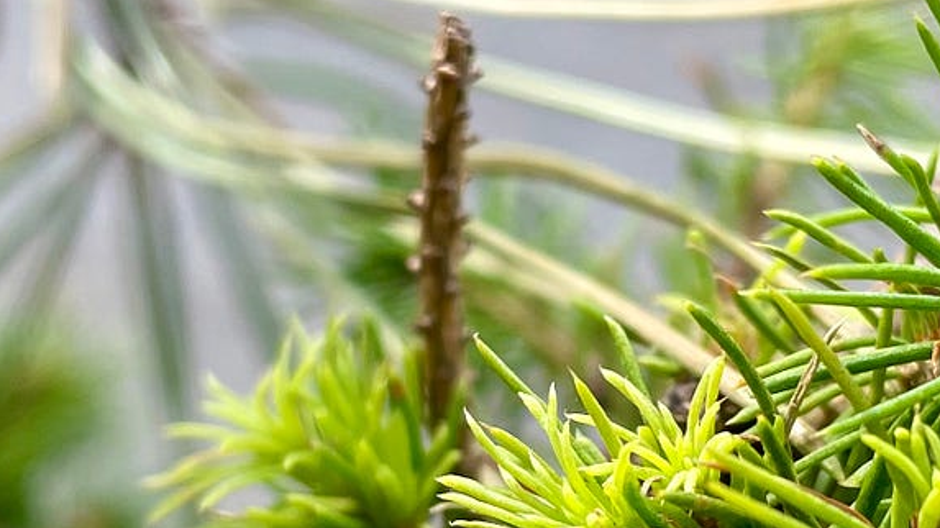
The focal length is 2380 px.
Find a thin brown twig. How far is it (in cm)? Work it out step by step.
Location: (443, 223)
Edges: (448, 13), (468, 468)
Apparent size = √((468 − 448)² + (468 − 13)²) = 455 px
True size ≈ 2.4 cm
Depth = focal length × true size ÷ apparent size = 2380 × 2.4 ÷ 455 = 12.6 cm
